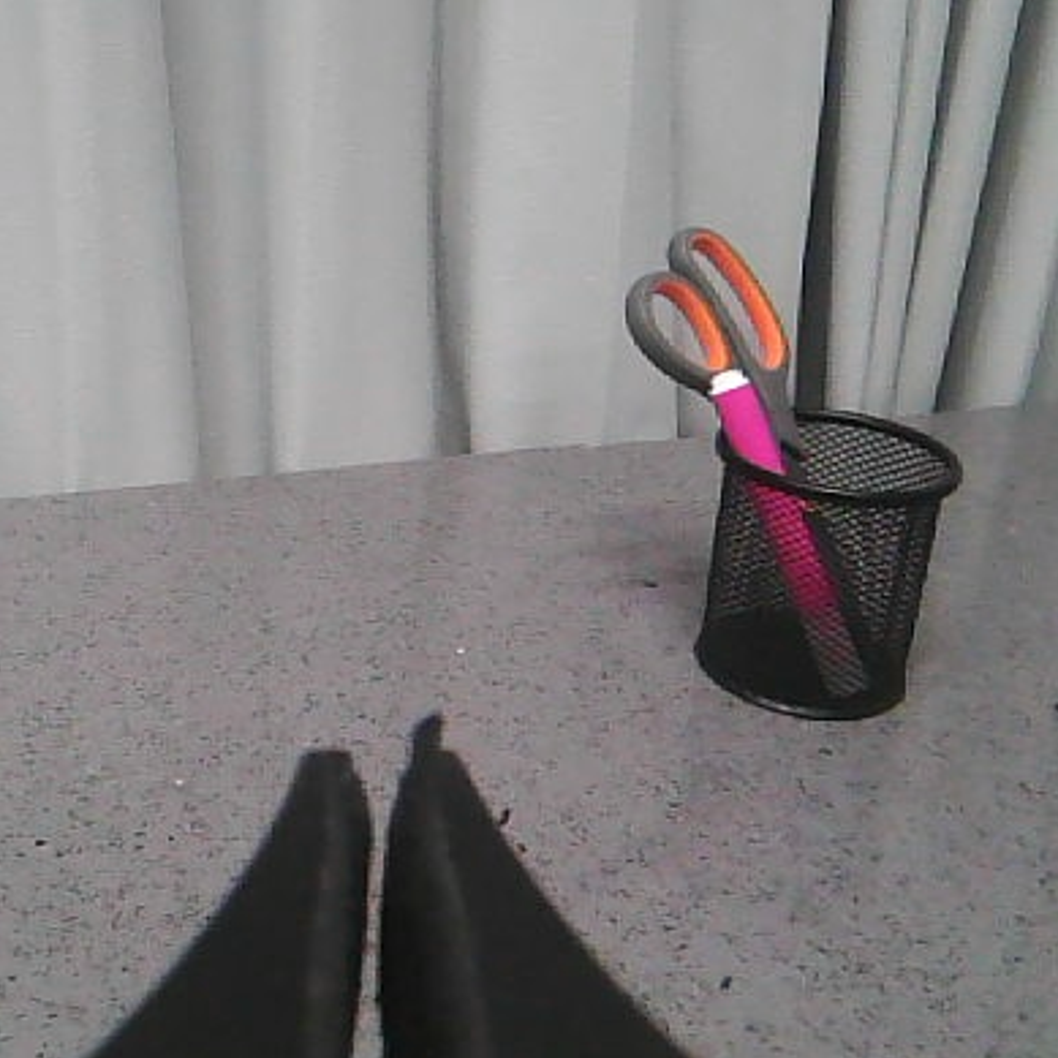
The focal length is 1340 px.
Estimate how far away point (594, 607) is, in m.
0.594
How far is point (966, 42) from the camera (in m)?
0.780
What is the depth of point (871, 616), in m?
0.502
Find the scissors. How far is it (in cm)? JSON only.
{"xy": [760, 363], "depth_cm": 54.0}
